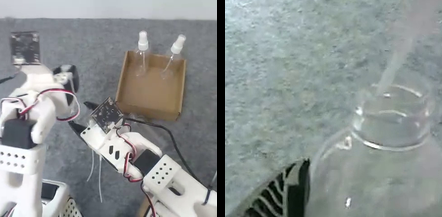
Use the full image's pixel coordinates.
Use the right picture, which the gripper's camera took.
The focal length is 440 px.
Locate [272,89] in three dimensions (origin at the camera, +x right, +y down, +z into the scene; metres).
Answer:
(-0.045, -0.014, 0.345)

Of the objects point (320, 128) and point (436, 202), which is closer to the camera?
point (436, 202)

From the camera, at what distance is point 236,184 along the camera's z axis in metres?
0.29

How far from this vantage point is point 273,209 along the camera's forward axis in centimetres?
10.8

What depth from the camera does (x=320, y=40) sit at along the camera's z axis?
385 mm

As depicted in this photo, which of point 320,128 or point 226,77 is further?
point 226,77

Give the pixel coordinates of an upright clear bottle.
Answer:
(376, 211)

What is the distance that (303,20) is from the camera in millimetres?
406

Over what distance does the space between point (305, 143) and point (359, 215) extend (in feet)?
0.60

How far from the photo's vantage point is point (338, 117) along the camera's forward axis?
320 millimetres

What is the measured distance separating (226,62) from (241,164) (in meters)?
0.10

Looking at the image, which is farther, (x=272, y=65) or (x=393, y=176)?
(x=272, y=65)

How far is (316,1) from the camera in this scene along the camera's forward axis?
428 millimetres

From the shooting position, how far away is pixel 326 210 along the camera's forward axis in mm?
126

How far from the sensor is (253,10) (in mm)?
420

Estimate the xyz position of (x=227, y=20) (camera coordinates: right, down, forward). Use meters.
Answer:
(-0.093, -0.078, 0.410)

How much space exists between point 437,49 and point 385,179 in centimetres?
26.8

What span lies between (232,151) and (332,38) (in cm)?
13.6
